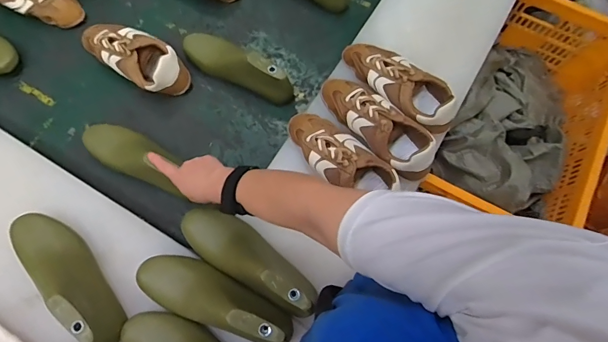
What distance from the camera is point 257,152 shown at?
2.380 ft

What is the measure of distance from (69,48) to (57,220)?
0.382 metres

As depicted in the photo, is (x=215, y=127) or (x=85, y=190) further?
(x=215, y=127)

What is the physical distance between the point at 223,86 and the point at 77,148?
301 millimetres

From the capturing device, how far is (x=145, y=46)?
714mm

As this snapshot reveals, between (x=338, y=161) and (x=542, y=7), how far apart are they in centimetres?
79.2

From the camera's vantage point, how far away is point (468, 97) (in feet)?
2.653

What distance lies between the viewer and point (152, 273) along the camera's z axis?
0.564 m

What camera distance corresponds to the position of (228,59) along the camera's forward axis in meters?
0.694

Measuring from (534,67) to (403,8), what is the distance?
59.2 centimetres

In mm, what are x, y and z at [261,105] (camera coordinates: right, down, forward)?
(-85, -132, 747)

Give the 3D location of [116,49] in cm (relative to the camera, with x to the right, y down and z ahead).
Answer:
(-35.4, -23.0, 70.8)

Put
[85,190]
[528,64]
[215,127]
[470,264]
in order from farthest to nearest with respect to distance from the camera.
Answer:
[528,64] → [215,127] → [85,190] → [470,264]

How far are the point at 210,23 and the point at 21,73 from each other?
0.394m

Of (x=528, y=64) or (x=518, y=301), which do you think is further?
(x=528, y=64)

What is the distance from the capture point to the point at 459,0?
783mm

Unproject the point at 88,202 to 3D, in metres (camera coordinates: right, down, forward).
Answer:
(-0.363, 0.052, 0.628)

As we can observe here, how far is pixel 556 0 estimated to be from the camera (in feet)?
3.091

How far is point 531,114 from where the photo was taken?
100.0 centimetres

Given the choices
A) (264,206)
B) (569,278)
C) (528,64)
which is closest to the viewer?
(569,278)

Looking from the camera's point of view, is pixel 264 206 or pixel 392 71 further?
pixel 392 71

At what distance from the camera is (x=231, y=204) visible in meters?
0.485

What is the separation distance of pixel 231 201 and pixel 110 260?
0.843 ft
